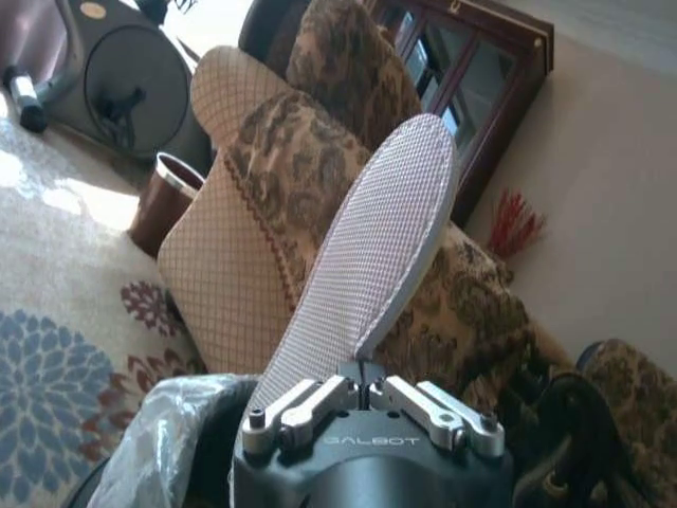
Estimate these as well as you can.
distance camera to the surface at (580, 419): 1647mm
extra camera distance the surface at (222, 216) compared to the surface at (402, 359): 497mm
deeper of the surface at (565, 115) and the surface at (11, 52): the surface at (565, 115)
